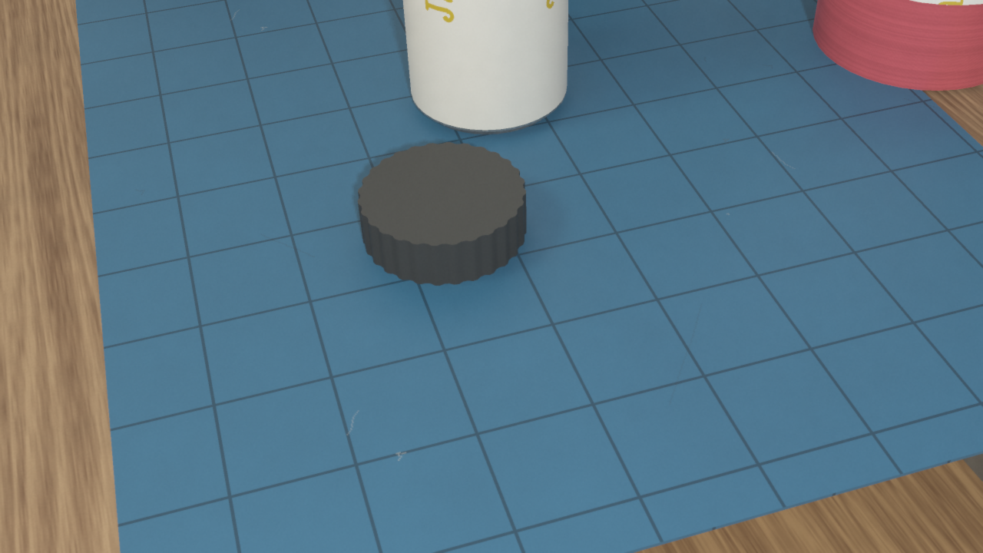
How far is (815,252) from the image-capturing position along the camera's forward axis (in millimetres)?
415

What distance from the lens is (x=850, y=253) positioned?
1.358 ft

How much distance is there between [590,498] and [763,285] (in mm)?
111

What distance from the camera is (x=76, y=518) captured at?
1.113 feet

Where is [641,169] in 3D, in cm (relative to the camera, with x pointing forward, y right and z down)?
(45.5, 5.9, -4.2)

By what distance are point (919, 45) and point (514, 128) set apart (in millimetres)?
170

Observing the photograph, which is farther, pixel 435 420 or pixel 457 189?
pixel 457 189

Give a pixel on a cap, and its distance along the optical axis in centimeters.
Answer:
[443, 213], 40.9 centimeters

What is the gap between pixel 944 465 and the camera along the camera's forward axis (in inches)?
49.48

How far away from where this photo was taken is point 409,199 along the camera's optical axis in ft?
1.36

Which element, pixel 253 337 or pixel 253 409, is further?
pixel 253 337

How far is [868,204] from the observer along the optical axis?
1.425 ft

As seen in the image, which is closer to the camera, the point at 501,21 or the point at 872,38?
the point at 501,21

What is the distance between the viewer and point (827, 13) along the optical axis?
50.5cm

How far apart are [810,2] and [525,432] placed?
296 millimetres

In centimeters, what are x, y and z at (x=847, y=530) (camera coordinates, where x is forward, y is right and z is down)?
(119.9, 36.7, 26.1)

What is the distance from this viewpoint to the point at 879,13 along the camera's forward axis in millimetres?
478

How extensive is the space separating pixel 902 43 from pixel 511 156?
169 millimetres
